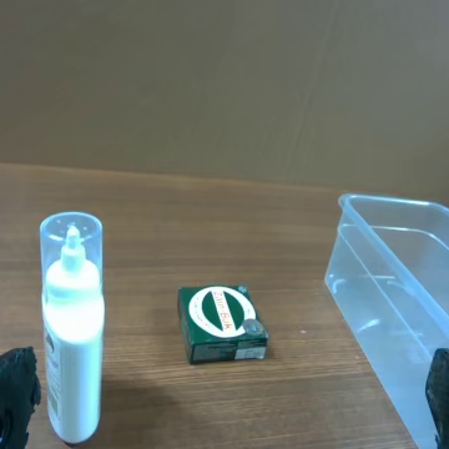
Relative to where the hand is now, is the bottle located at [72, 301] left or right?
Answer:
left
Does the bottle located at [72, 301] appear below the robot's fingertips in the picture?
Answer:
no
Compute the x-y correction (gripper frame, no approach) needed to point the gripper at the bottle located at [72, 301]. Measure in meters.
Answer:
left by 0.08 m and down by 0.05 m
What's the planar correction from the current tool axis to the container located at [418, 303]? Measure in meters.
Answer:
right by 0.13 m and down by 0.10 m
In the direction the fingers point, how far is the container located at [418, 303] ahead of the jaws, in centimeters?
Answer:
16 cm
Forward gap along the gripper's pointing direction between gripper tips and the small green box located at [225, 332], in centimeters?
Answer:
18 cm
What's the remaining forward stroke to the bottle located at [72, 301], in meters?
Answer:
0.09 m
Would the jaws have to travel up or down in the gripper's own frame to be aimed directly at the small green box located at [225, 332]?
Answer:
down
